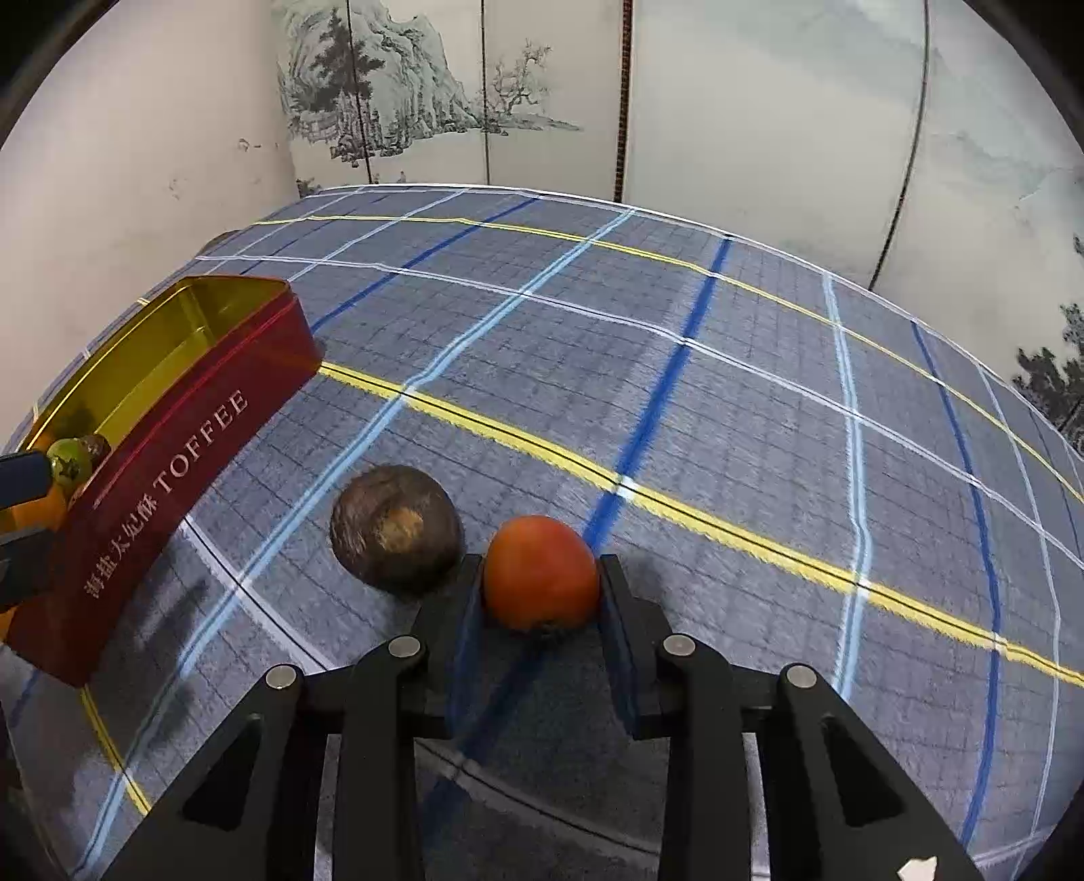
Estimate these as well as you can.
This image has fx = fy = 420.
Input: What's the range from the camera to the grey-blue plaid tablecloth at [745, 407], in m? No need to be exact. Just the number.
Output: 0.18
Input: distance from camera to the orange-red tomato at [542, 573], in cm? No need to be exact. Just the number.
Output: 10
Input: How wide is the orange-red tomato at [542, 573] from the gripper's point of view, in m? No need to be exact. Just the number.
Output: 0.03
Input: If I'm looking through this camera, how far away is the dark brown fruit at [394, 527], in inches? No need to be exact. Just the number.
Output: 4
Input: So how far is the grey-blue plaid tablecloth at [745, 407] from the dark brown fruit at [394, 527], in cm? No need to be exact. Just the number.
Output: 16
